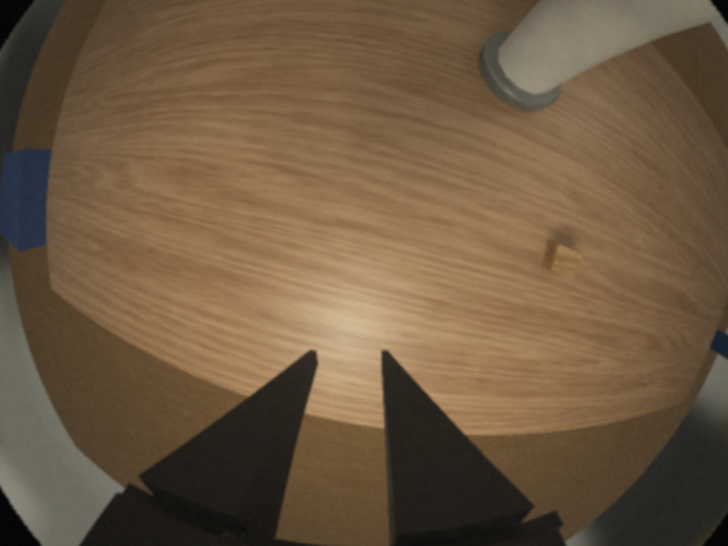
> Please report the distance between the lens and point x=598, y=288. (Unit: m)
Approx. 0.236 m.
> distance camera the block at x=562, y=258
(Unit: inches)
Approx. 8.2 in.
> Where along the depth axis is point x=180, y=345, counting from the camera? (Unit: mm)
Approx. 276 mm.
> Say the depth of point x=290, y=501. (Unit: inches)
Approx. 55.1 in.
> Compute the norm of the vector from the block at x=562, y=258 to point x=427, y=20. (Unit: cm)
Approx. 27.5 cm.
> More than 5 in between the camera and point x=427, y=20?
Yes.
